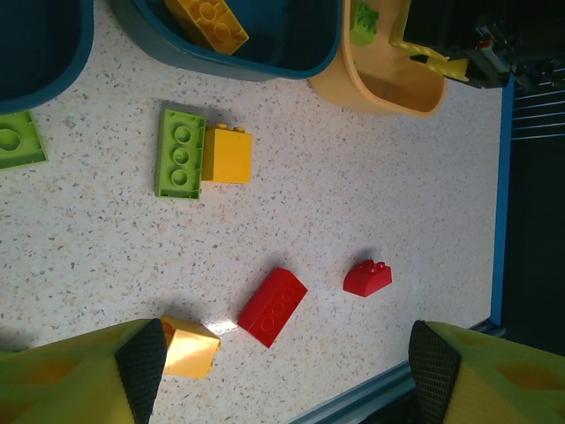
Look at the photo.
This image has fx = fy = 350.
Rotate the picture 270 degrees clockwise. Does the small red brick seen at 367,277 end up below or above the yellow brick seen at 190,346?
above
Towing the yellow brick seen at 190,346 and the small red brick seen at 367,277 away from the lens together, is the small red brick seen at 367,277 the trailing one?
no
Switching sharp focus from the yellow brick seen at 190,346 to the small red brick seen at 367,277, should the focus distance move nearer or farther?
farther
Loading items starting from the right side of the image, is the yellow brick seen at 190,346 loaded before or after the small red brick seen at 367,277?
after
